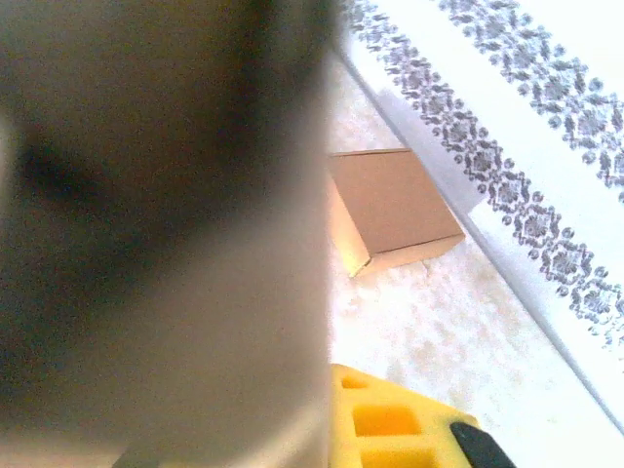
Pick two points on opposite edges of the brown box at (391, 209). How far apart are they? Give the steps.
Physical span ≈ 15.7 cm
Endpoints: (377, 151), (404, 263)
Span in the image = √((404 - 377)² + (263 - 151)²) = 115 px
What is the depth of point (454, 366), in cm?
44.5
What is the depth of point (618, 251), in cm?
44.8
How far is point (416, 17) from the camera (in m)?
0.59
